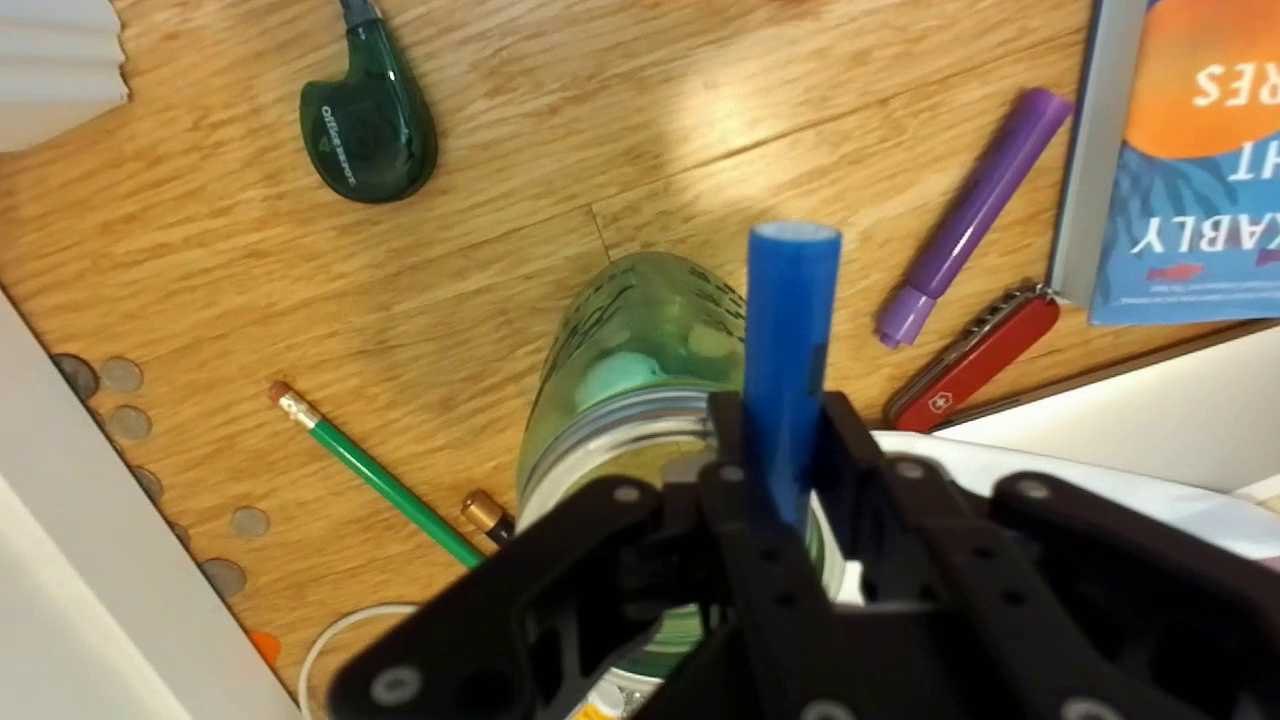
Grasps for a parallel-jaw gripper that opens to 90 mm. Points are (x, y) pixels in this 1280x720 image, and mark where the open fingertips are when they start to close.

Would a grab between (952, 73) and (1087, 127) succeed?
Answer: No

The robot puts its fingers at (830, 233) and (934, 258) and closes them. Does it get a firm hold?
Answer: No

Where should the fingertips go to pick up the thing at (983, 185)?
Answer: [[922, 204], [991, 242]]

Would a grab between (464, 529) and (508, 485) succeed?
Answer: Yes

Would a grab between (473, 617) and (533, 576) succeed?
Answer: No

